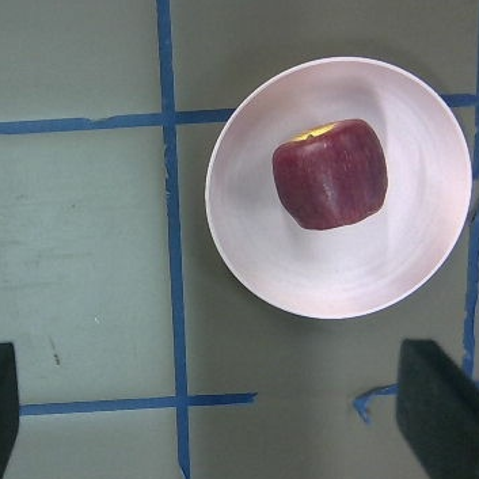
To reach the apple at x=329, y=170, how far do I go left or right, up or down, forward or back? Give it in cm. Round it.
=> It needs 9cm right, 1cm up and 26cm forward.
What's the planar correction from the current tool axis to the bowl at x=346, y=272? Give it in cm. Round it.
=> You'd move 13cm right and 9cm down.
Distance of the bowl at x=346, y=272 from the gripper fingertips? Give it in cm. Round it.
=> About 37cm.
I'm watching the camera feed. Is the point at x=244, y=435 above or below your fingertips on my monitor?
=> In the image, the point at x=244, y=435 is below the fingertips.
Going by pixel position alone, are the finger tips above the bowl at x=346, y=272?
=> No.
